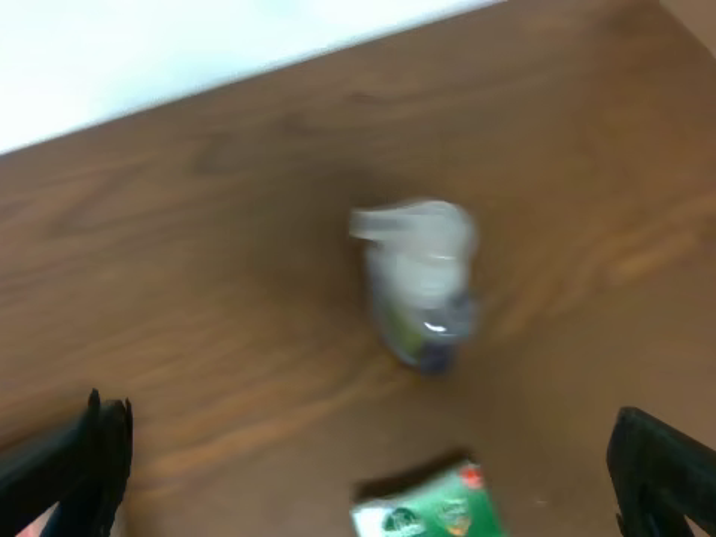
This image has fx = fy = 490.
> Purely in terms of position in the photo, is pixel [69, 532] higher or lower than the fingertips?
Lower.
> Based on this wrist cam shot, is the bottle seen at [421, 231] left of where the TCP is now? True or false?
False.
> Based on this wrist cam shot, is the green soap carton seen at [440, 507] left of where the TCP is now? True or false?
False.
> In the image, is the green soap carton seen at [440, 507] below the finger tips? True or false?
True.
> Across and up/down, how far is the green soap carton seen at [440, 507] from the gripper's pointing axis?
Right by 1.8 in; down by 7.8 in.
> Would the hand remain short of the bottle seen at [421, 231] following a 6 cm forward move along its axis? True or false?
True.
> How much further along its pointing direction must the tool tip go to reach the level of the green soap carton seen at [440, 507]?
5.8 in.
